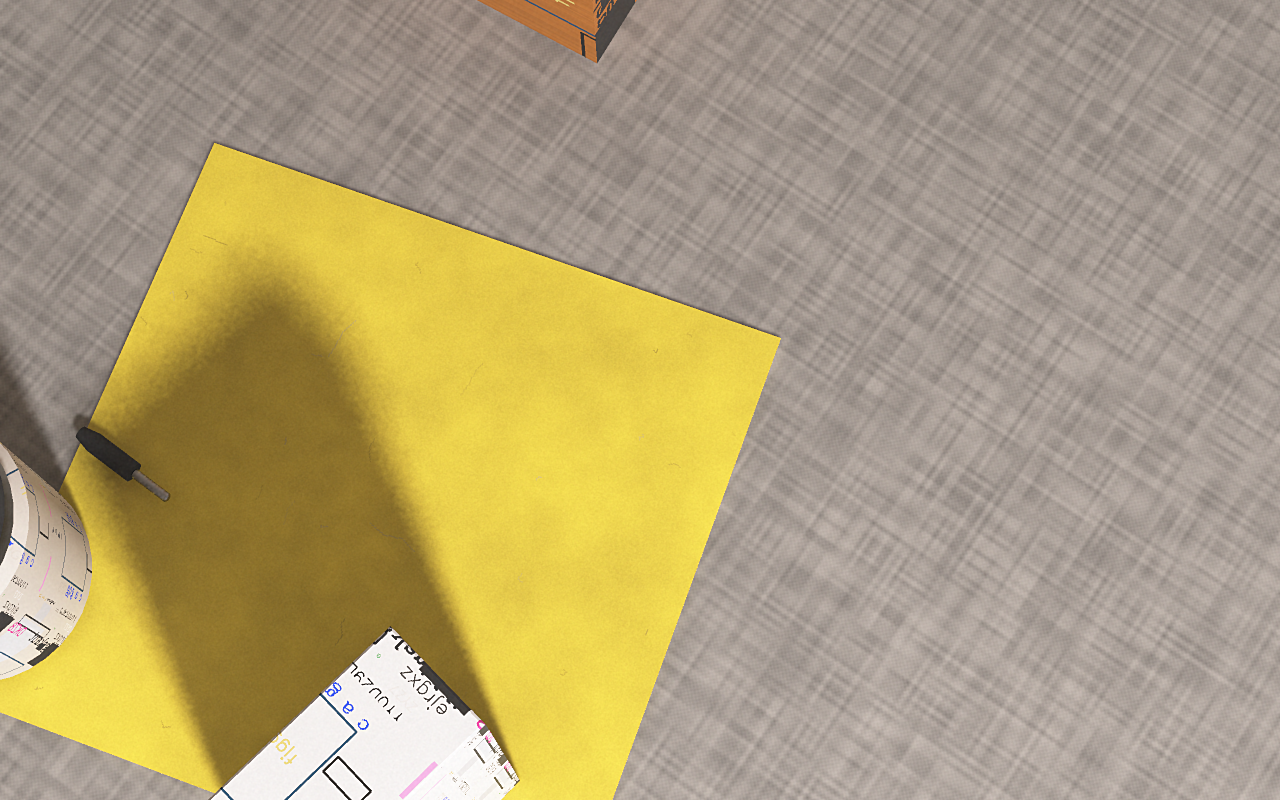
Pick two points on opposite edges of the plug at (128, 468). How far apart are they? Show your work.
Actual span ≈ 4.6 cm
Edge pixels: (78, 431), (168, 498)
Span in pixels = √((168 − 78)² + (498 − 431)²) = 112 px
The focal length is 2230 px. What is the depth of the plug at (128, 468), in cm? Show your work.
Distance from the camera = focal length × actual span / span in pixels = 2230 × 4.6 / 112 = 91.6 cm
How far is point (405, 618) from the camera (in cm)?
87.7
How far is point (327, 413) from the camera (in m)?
0.90
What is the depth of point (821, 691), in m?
0.87
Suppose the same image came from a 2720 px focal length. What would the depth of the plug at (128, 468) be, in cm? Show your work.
Distance from the camera = focal length × actual span / span in pixels = 2720 × 4.6 / 112 = 111.7 cm
